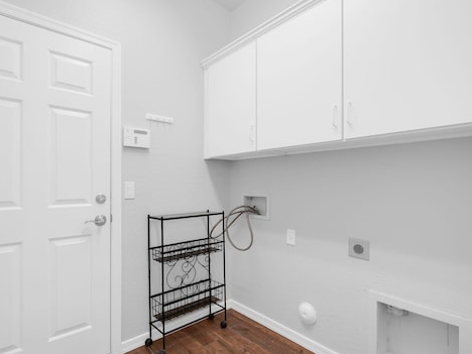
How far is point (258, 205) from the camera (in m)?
2.207
